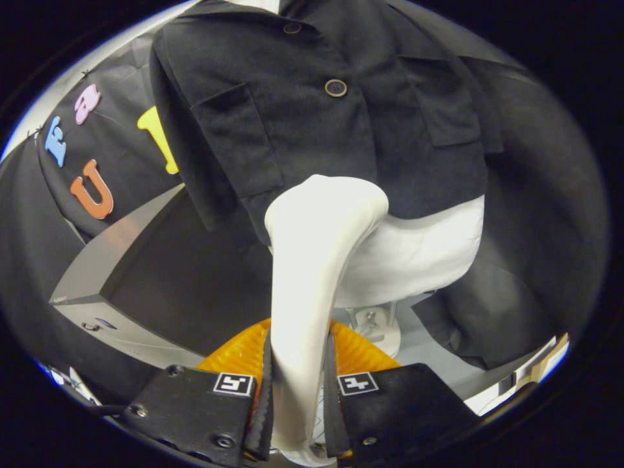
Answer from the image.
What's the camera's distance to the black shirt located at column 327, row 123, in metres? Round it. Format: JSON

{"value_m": 0.18}

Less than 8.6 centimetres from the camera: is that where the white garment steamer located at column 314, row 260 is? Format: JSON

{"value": false}

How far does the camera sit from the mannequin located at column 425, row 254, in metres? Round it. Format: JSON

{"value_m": 0.24}

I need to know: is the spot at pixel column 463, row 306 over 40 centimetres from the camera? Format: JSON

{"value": true}

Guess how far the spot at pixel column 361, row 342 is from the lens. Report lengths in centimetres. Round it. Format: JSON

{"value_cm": 10}

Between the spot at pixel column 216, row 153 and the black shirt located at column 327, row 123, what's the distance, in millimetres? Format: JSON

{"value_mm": 129}

